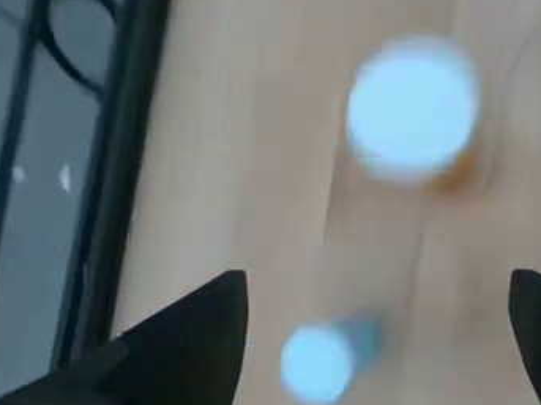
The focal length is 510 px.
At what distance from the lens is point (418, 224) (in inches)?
8.92

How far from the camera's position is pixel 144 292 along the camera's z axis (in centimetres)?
28.6

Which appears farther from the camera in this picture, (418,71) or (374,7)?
(374,7)

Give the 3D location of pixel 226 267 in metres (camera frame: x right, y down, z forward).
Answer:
(-0.022, 0.033, 0.266)

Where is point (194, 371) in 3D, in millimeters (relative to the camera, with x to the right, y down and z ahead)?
(-11, 26, 80)

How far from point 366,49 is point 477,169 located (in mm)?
81

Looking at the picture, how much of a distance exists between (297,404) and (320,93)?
0.496 feet

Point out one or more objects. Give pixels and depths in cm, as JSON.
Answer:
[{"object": "smaller pale-blue bottle", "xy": [319, 363], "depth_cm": 17.7}]

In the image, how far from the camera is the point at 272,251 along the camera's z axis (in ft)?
0.84

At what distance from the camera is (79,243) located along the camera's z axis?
0.29m

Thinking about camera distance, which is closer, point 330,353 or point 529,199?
point 330,353

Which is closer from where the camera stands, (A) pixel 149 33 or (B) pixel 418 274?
(B) pixel 418 274

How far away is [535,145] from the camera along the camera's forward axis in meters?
0.21

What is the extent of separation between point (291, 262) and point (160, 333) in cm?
17.5

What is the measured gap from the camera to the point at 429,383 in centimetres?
21.6

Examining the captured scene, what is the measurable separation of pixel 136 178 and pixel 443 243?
0.17m

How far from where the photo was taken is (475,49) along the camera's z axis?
225 millimetres

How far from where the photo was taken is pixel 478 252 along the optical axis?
21.4cm
